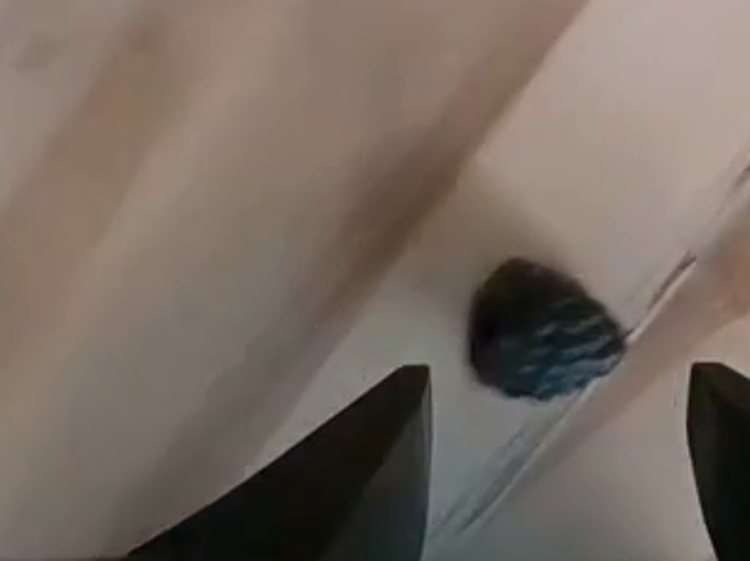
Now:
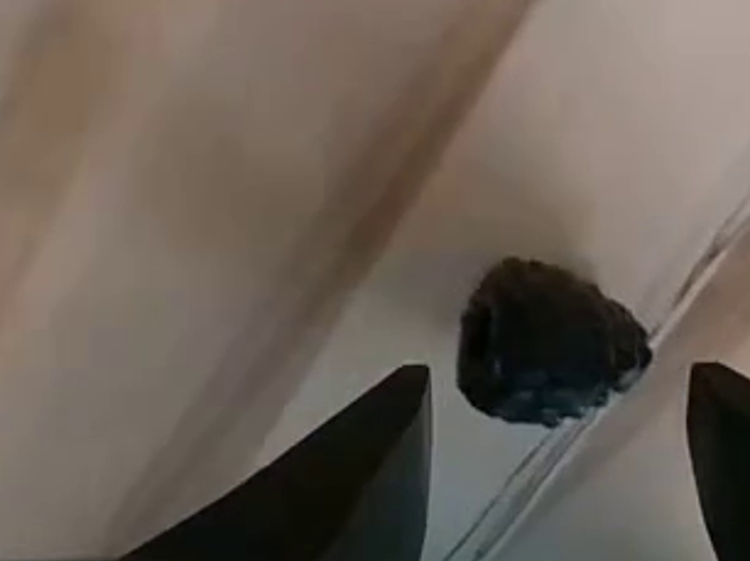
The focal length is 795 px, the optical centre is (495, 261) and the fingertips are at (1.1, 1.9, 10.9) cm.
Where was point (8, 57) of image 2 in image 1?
[95, 63]
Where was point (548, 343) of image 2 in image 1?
[545, 331]
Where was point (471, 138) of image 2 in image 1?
[487, 159]
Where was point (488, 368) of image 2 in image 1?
[496, 347]
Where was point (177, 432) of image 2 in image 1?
[209, 406]
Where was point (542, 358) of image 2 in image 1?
[540, 342]
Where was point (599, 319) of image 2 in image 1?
[585, 315]
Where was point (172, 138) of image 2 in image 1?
[232, 144]
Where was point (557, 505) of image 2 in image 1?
[543, 475]
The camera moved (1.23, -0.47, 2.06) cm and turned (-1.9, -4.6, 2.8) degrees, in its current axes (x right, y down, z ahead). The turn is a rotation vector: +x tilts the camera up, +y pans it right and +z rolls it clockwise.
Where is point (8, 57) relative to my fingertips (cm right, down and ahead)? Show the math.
Match in image 1: (95, 63)
Lens distortion: small
Corrected for the turn = (95, 63) rotated by (1.9, 4.6, -2.8) degrees = (160, 60)
Shift in x = 160 − 8 = 152 px
Pixels from centre = 160 − 495 = -335 px
Depth = (focal length × move right − pixels from centre × move ahead) / shift = (795 × 1.23 − (-335) × 2.06) / 152 = (977.85 − (-690.1)) / 152 = 1667.95 / 152 = 11.0 cm
Right of the camera = (x − centre x) × depth / focal length = (8 − 495) × 11.0 / 795 = -6.7 cm
Down from the camera = (y − centre y) × depth / focal length = (57 − 261) × 11.0 / 795 = -2.8 cm
From the fingertips = (right, down, depth) − fingertips = (-6.7, -2.8, 11.0) − (1.1, 1.9, 10.9) = (-7.8, -4.7, 0.1) cm
Between the fingers? no
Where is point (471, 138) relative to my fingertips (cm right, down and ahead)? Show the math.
Match in image 1: (487, 159)
Lens distortion: small
Corrected for the turn = (487, 159) rotated by (1.9, 4.6, -2.8) degrees = (545, 131)
Shift in x = 545 − 471 = 74 px
Pixels from centre = 545 − 495 = 50 px
Depth = (focal length × move right − pixels from centre × move ahead) / shift = (795 × 1.23 − 50 × 2.06) / 74 = (977.85 − 103) / 74 = 874.85 / 74 = 11.8 cm
Right of the camera = (x − centre x) × depth / focal length = (471 − 495) × 11.8 / 795 = -0.4 cm
Down from the camera = (y − centre y) × depth / focal length = (138 − 261) × 11.8 / 795 = -1.8 cm
From the fingertips = (right, down, depth) − fingertips = (-0.4, -1.8, 11.8) − (1.1, 1.9, 10.9) = (-1.5, -3.7, 0.9) cm
Between the fingers? no
